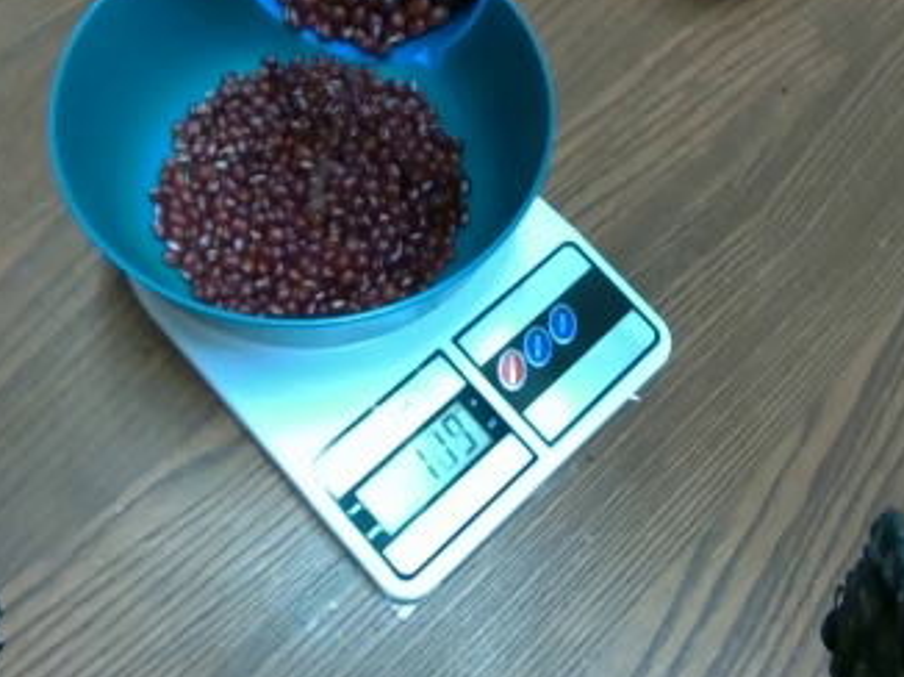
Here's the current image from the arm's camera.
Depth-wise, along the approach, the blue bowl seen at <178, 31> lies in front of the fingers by 11.0 in.
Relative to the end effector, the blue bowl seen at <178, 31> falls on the left.
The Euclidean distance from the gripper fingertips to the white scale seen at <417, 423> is 9.6 in.
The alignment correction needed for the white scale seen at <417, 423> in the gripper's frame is 0.2 in to the left and 5.1 in down.
